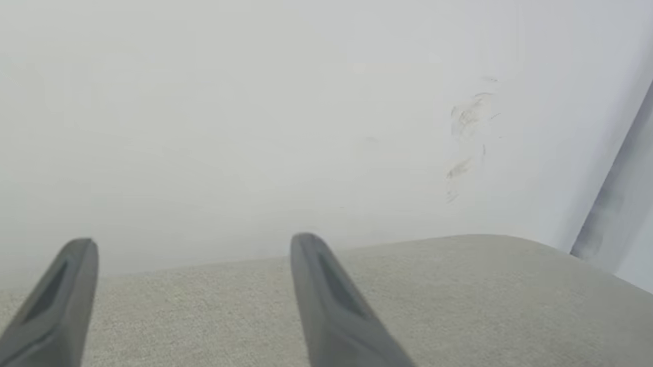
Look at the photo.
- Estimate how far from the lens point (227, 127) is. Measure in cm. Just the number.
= 55.3
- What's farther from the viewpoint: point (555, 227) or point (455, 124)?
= point (555, 227)
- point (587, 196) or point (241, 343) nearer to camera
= point (241, 343)
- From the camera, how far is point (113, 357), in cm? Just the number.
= 26.8
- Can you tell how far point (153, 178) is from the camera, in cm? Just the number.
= 51.5
